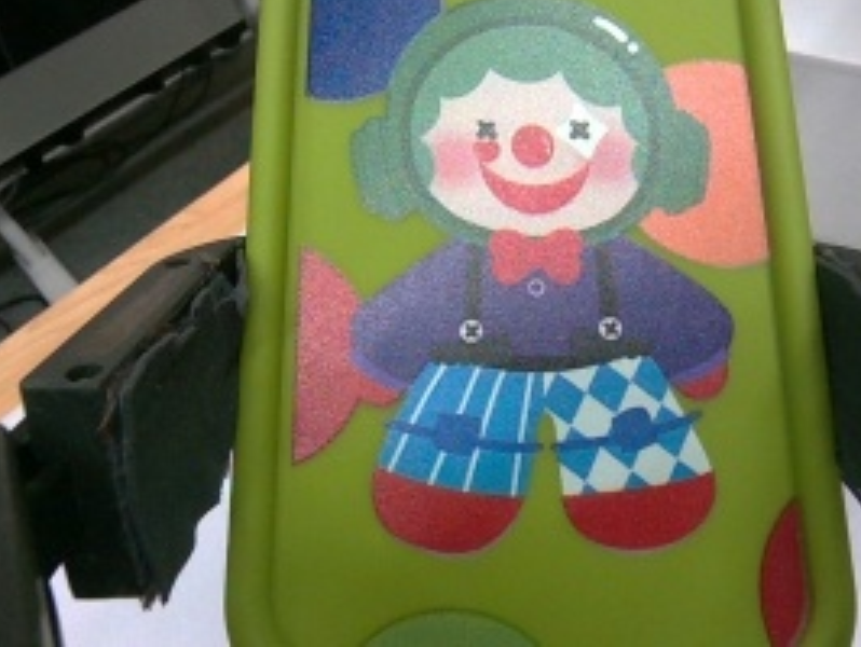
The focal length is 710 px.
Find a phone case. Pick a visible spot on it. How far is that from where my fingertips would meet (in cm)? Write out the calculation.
Where the fingertips would meet: pixel (519, 306), depth ~ 11.4 cm
Phone case: pixel (538, 464), depth ~ 8.2 cm
Forward = object depth - fingertip depth = 8.2 - 11.4 = -3.2 cm
Right of the fingertips ~ 0.0 cm
Down from the fingertips ~ 1.6 cm
Total distance = sqrt(forward**2 + right**2 + down**2) = sqrt((-3.2)**2 + 0.0**2 + 1.6**2) = 3.6 cm
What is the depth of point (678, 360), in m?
0.084
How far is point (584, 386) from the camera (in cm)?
8.4
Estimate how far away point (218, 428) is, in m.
0.078
